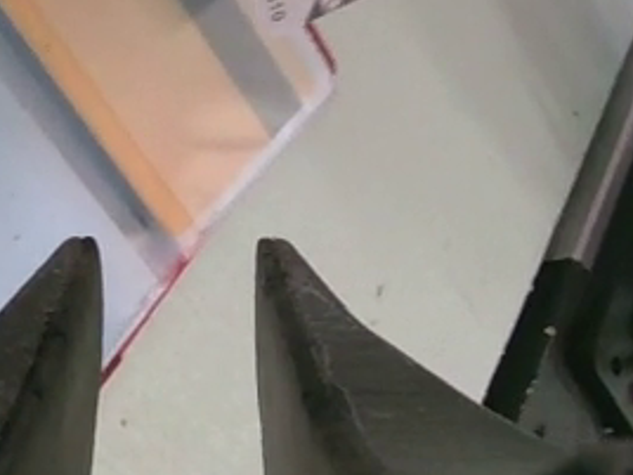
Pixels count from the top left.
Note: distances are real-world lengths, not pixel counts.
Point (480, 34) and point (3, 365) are 26.5 cm apart.
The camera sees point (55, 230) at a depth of 19.4 cm.
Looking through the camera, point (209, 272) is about 23.7 cm away.
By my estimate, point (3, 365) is 9.5 cm from the camera.
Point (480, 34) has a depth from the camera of 33.4 cm.
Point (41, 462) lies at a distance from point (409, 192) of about 22.1 cm.
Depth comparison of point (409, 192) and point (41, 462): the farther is point (409, 192).
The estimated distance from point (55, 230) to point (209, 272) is 5.1 cm.
